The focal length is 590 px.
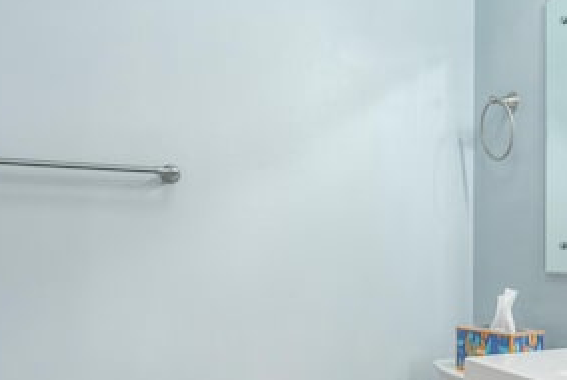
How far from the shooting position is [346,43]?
1.85 m

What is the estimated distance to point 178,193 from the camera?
169 centimetres

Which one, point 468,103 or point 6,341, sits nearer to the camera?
point 6,341

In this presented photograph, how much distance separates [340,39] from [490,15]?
1.69 feet

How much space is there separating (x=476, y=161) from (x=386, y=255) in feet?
1.52

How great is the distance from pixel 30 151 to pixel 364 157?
87cm

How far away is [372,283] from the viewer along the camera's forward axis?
1.81 m

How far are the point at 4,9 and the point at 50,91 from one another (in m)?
0.20

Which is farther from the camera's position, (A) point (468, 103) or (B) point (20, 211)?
(A) point (468, 103)

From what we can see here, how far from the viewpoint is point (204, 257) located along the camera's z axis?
169 centimetres

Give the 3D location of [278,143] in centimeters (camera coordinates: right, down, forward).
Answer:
(0, -13, 177)

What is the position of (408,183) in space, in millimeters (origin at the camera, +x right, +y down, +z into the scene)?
(405, -22, 1867)

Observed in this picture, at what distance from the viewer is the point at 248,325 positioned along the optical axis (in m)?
1.70

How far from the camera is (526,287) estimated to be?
1.65m

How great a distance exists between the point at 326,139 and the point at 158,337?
725 mm

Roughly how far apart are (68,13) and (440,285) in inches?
50.3

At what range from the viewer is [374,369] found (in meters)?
1.78

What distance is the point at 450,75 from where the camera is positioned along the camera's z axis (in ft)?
6.40

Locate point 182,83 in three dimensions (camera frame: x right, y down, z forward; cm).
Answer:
(-25, -28, 172)

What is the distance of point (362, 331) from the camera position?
1.78m
